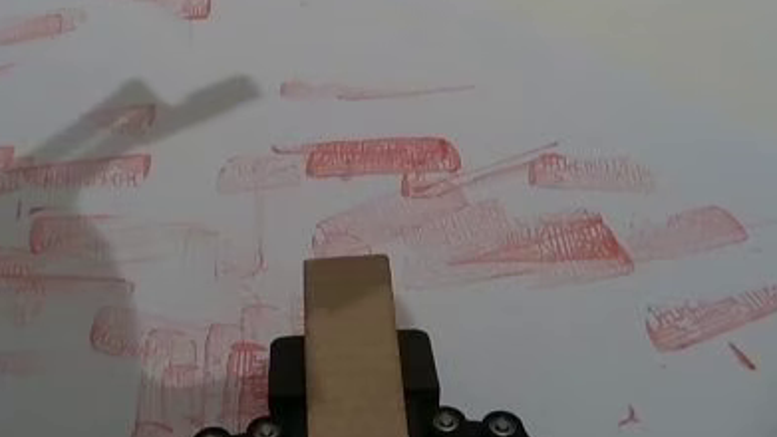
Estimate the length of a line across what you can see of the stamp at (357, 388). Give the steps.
True size ≈ 1.8 cm
Edge pixels: (306, 392), (403, 386)
Size in the image = sqrt((403 - 306)^2 + (392 - 386)^2) = 97 px
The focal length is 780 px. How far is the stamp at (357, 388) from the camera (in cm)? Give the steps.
Distance from the camera = focal length * true size / size in the image = 780 * 1.8 / 97 = 14.5 cm
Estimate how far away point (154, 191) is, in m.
0.188
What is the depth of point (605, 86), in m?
0.193
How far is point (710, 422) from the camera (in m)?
0.151
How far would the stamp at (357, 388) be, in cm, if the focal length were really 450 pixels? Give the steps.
Distance from the camera = focal length * true size / size in the image = 450 * 1.8 / 97 = 8.4 cm
